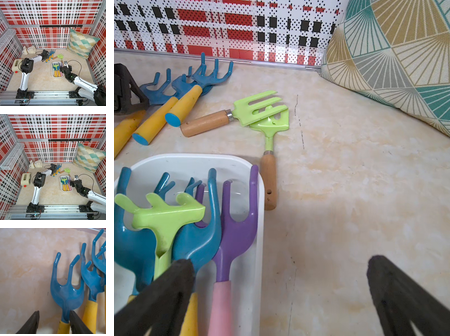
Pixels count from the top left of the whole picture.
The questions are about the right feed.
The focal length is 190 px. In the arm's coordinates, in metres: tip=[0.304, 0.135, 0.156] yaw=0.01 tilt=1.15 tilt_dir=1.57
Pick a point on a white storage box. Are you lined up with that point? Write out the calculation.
White storage box: at (188, 158)
Spot straight below the gripper: (274, 303)
Error right in the picture ~ -0.109 m
Error up in the picture ~ 0.129 m
Picture right, in the arm's axes = (cos(yaw), sin(yaw)) = (cos(0.01), sin(0.01)) = (1.000, 0.010)
Picture up, in the arm's axes = (-sin(yaw), cos(yaw)) = (-0.010, 1.000)
Move = error right * picture right + error up * picture up = -0.109 * (1.000, 0.010) + 0.129 * (-0.010, 1.000) = (-0.110, 0.128) m
Target = tip + move = (0.304, 0.135) + (-0.110, 0.128) = (0.194, 0.263) m
Distance to move = sqrt((-0.110)**2 + 0.128**2) = 0.169 m
Lined up (within 0.02 m)? 0.169 >= 0.02, so no
